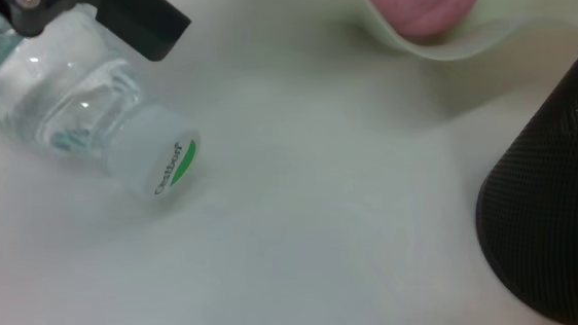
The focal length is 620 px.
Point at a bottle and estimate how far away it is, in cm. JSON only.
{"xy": [57, 89], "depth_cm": 22.0}
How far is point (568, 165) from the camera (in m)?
0.179
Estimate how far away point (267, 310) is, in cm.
23.0
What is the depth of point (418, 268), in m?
0.239
